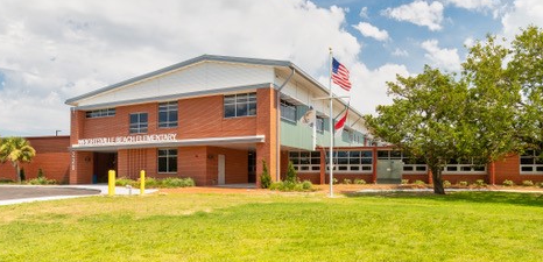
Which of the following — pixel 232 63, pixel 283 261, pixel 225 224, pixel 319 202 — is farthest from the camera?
pixel 232 63

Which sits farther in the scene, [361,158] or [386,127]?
[361,158]

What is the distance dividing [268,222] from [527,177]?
2694 centimetres

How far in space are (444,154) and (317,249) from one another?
17.0m

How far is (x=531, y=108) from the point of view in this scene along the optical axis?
2036cm

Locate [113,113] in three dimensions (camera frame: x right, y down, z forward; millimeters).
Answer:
(-12580, -1411, 36311)

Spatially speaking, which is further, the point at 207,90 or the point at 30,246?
the point at 207,90

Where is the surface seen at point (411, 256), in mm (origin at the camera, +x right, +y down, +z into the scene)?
(2338, 2092, 7551)

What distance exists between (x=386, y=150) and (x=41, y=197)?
23868 mm

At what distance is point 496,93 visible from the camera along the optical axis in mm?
21620

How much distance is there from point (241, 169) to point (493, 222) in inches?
1059

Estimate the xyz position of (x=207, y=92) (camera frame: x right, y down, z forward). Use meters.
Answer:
(-4.32, -2.63, 30.76)

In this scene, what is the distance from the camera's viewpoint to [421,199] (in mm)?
19900

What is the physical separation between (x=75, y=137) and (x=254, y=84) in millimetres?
17893

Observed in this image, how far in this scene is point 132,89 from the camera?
3481cm

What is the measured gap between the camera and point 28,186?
111ft

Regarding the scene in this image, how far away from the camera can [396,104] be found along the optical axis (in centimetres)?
2381

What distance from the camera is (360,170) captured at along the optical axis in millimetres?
35709

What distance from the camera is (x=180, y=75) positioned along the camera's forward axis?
106 ft

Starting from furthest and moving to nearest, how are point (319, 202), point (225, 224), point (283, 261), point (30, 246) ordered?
point (319, 202) → point (225, 224) → point (30, 246) → point (283, 261)

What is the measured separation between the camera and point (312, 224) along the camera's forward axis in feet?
36.1

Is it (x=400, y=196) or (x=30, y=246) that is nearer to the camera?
(x=30, y=246)

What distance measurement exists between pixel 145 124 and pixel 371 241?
92.3 ft
